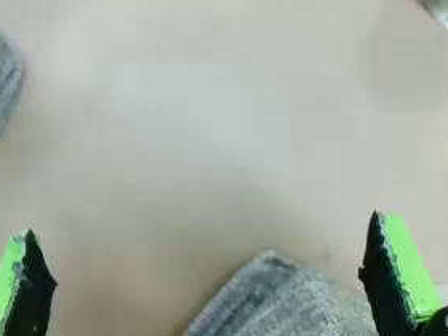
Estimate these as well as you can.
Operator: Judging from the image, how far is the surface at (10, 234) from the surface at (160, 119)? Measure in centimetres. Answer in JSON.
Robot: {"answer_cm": 8.2}
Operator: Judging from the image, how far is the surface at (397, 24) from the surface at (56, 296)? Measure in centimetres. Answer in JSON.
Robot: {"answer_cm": 20.3}
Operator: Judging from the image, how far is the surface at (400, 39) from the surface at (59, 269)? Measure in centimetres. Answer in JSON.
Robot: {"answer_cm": 19.2}
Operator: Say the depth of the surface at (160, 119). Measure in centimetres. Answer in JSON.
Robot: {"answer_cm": 25.1}
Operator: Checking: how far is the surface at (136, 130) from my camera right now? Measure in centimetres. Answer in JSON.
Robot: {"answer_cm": 24.9}
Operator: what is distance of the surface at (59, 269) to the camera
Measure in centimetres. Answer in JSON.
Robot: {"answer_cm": 24.4}
